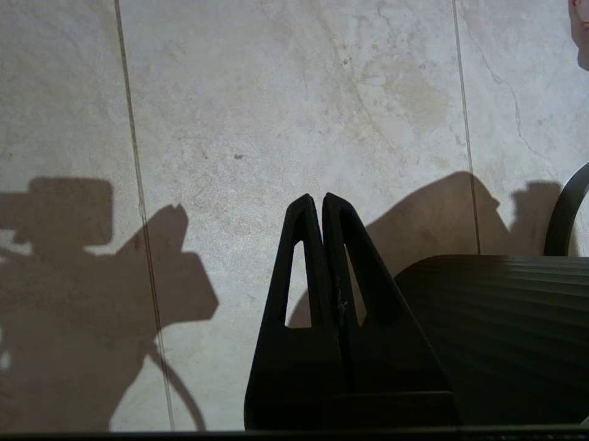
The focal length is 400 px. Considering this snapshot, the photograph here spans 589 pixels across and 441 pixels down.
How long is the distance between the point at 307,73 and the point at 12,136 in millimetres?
218

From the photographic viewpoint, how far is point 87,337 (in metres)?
0.27

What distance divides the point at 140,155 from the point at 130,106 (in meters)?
0.04

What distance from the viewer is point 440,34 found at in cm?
37.3

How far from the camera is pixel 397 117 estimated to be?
1.168ft

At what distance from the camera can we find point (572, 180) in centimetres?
42.4

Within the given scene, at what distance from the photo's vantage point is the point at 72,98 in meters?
0.27

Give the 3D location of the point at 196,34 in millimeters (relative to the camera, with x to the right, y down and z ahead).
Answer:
(-74, -140, 299)

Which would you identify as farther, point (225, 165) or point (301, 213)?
point (225, 165)

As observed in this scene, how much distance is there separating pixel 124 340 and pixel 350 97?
0.857 ft

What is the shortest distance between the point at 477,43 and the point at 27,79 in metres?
0.38

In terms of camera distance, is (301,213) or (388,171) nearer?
(301,213)

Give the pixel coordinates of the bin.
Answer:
[534,331]

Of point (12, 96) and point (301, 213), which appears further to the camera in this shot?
point (12, 96)

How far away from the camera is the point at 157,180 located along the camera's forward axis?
0.29 m

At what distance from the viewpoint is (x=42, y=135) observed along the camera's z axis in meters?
0.26

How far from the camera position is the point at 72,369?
26.7cm

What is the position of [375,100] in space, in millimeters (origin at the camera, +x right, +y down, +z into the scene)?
(70, -104, 349)
